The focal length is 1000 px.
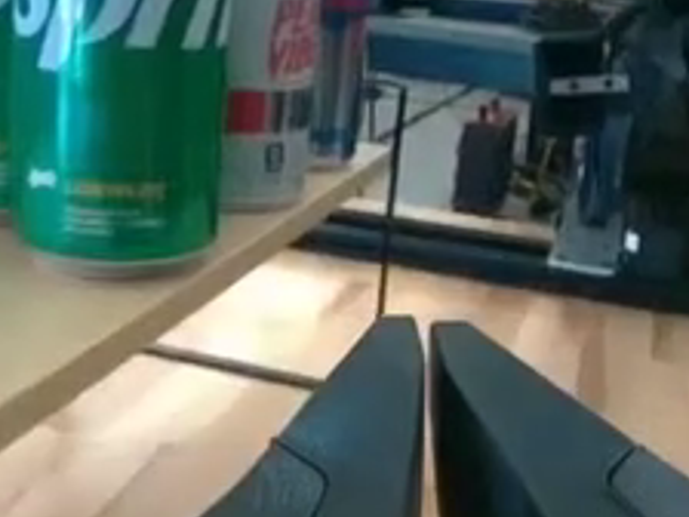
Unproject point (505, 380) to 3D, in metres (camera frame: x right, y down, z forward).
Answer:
(0.014, 0.011, 0.089)

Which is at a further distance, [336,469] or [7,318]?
[7,318]

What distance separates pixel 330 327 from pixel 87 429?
0.200 m

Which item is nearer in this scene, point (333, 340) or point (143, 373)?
point (143, 373)

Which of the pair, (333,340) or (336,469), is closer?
(336,469)

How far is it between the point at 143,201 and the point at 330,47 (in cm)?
17.8

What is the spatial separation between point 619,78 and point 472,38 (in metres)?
0.563

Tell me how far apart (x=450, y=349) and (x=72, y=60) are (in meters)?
0.210

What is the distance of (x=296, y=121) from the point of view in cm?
38.9

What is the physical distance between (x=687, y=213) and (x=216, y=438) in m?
0.400

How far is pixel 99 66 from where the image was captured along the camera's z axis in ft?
0.909

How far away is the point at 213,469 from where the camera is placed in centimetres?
48.3

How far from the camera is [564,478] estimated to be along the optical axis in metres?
0.070

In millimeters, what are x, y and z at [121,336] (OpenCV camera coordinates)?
(-61, 21, 272)

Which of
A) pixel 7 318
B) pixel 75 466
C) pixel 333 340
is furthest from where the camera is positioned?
pixel 333 340

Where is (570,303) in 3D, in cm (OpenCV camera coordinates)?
(16.7, 3.2, 74.6)

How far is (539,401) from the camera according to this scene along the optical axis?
0.084 meters

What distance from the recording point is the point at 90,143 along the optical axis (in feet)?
0.934

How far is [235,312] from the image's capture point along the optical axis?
673 millimetres

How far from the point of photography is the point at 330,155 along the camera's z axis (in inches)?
18.18

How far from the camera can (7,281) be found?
11.62 inches

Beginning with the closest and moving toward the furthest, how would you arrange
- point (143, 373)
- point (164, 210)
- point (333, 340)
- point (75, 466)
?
point (164, 210) < point (75, 466) < point (143, 373) < point (333, 340)

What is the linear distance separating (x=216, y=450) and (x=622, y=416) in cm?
23.4
